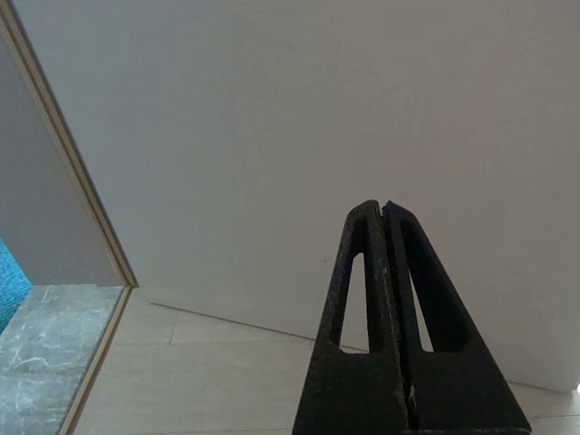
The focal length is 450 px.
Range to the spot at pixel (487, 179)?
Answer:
Approximately 23 inches
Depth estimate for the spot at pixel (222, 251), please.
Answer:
Approximately 34 inches
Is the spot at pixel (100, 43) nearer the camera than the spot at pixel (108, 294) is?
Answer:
Yes
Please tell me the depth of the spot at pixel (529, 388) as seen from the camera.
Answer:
Approximately 32 inches
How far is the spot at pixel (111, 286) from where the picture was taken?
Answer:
Approximately 43 inches
